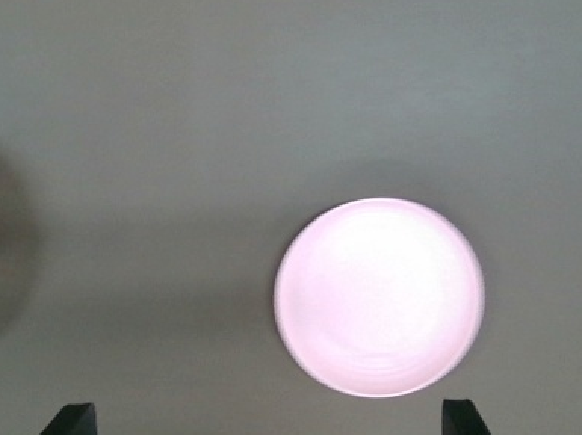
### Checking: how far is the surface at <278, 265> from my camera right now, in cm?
59 centimetres

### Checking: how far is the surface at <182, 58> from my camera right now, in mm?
566 millimetres

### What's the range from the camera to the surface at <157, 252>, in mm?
592 millimetres

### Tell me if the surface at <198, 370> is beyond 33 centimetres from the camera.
yes

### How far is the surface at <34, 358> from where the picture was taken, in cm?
61 centimetres

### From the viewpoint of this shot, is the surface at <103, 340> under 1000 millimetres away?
yes

